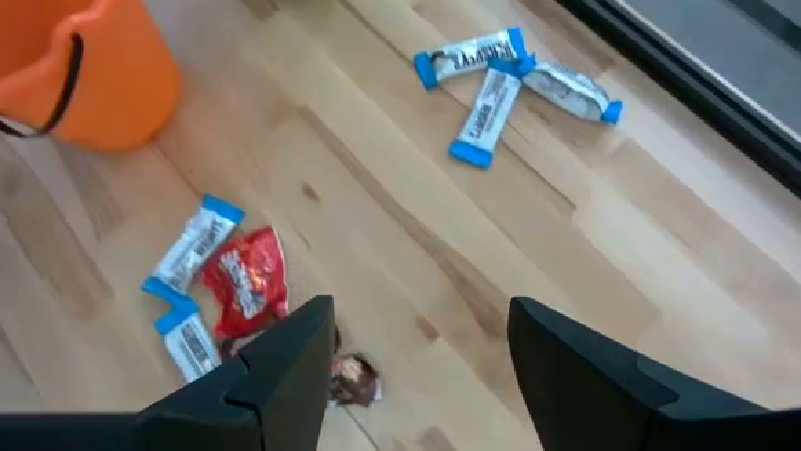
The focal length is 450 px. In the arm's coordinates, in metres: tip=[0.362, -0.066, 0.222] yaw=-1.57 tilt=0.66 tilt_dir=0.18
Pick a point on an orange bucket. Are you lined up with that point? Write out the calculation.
Orange bucket: pixel (64, 62)
Going straight down, the gripper lands at: (447, 359)
Gap right in the picture ≈ -0.215 m
Gap up in the picture ≈ 0.163 m
Picture right, in the arm's axes = (cos(yaw), sin(yaw)) = (cos(-1.57), sin(-1.57)) = (0.001, -1.000)
Picture up, in the arm's axes = (-sin(yaw), cos(yaw)) = (1.000, 0.001)
Move = gap right × picture right + gap up × picture up = -0.215 × (0.001, -1.000) + 0.163 × (1.000, 0.001) = (0.163, 0.215) m
New position = tip + move = (0.362, -0.066) + (0.163, 0.215) = (0.525, 0.149) m
Length of the move = √(0.163² + 0.215²) = 0.270 m
Lined up (within 0.02 m)? 0.270 ≥ 0.02, so no
